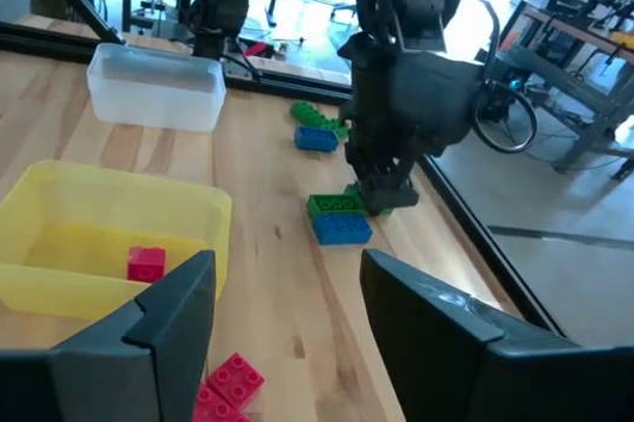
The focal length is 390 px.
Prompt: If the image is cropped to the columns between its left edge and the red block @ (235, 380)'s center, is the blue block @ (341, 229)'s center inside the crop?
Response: no

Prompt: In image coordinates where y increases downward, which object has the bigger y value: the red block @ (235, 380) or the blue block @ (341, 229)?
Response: the red block

